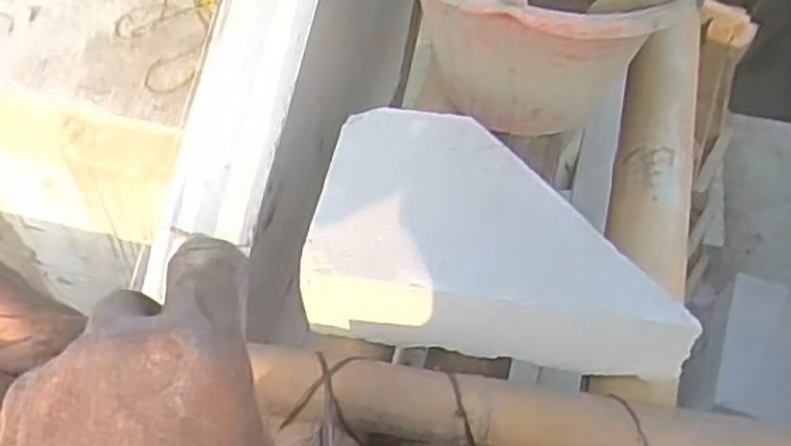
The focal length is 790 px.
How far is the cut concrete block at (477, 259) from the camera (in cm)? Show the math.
Edges: (300, 268), (702, 328)
True span ≈ 36.4 cm
Span in the image = √((702 - 300)² + (328 - 268)²) = 406 px
Depth = focal length · true span / span in the image = 790 · 36.4 / 406 = 70.8 cm
